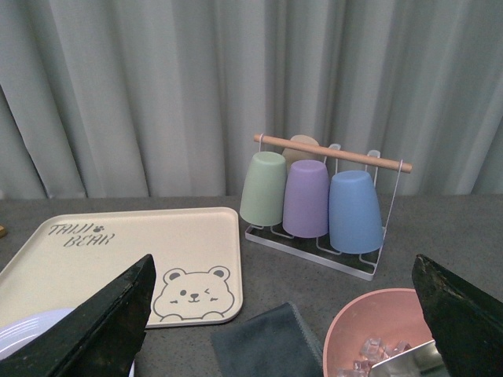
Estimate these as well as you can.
Would the gripper fingertips be able to reach the plate at pixel (20, 333) by moving at most 7.7 inches in a straight line? (Y/N)
N
The plate at pixel (20, 333) is where the pink bowl at pixel (388, 314) has to end up. Which way does it move, left or right?
left
